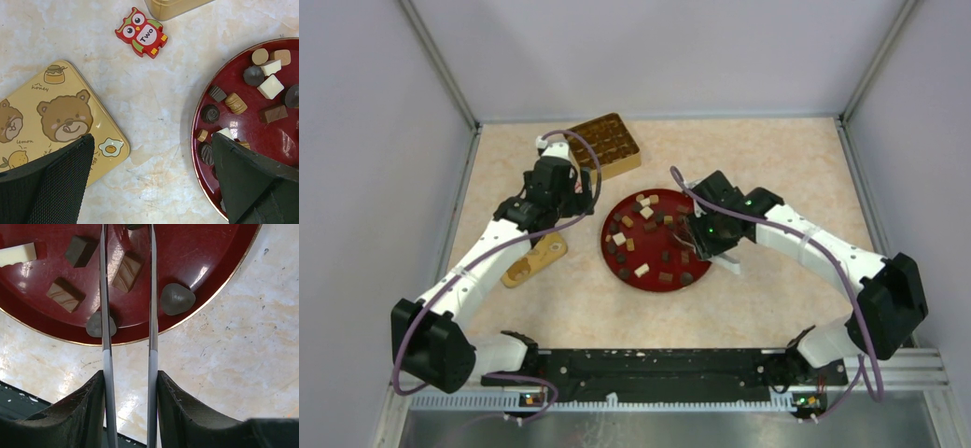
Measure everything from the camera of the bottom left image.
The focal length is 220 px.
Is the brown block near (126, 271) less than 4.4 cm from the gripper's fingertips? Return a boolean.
False

